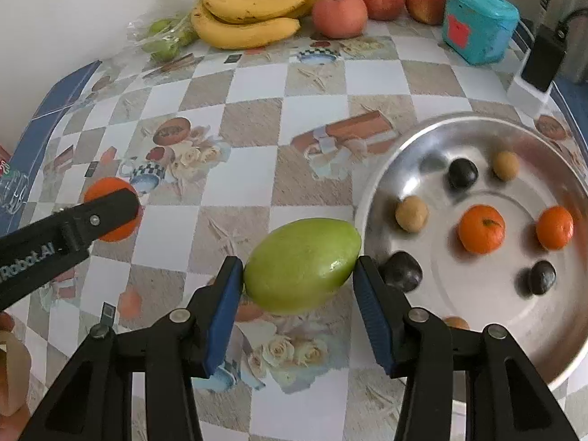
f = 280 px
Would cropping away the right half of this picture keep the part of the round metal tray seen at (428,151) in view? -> no
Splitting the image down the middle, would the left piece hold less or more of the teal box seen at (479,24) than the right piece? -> less
